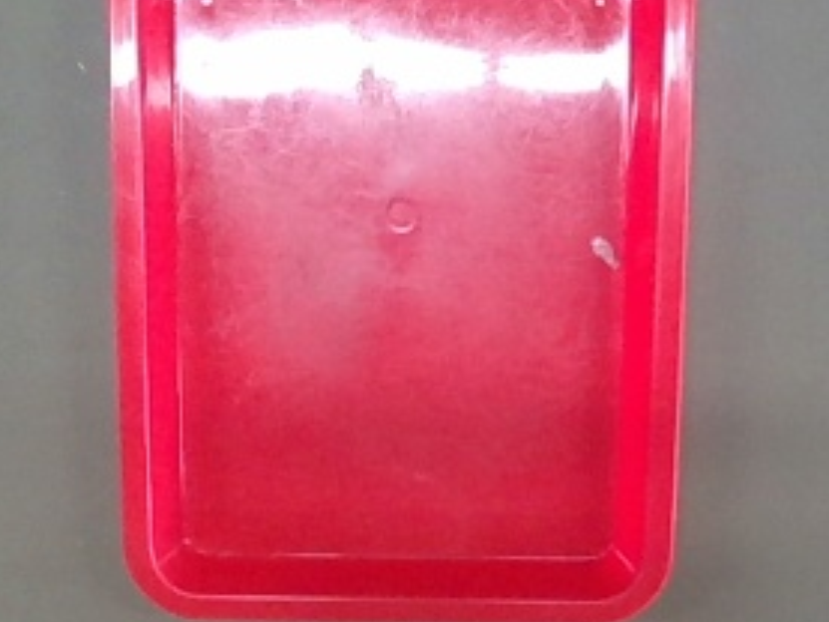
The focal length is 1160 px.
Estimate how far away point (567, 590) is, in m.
0.56
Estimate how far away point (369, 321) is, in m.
0.57
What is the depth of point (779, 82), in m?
0.55
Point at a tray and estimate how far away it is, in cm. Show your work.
Pixel: (399, 130)
Edge pixels: (117, 261), (683, 268)
Apparent size = sqrt((683 - 117)**2 + (268 - 261)**2) = 566 px
Physical size ~ 26.2 cm
Distance from the camera = focal length * physical size / apparent size = 1160 * 26.2 / 566 = 53.7 cm
